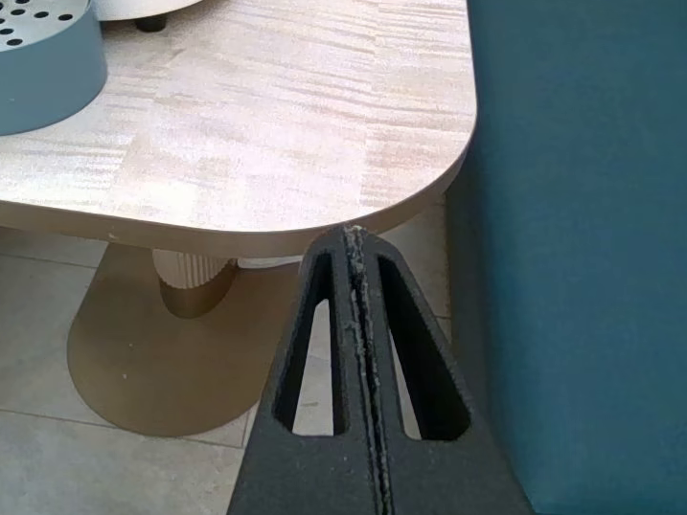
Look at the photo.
The range from the camera to pixel (93, 350) is 37.8 inches.
The range from the camera to pixel (620, 42) is 39.2 inches.
The camera sees pixel (500, 264) at a depth of 27.1 inches.
The distance from pixel (433, 38) to pixel (50, 2) is 11.4 inches.
Between pixel (50, 2) and pixel (119, 340), the one closer to the camera is pixel (50, 2).
The camera's distance to pixel (433, 38) comes out to 20.1 inches.
The camera's distance to pixel (645, 496) comes out to 20.5 inches.
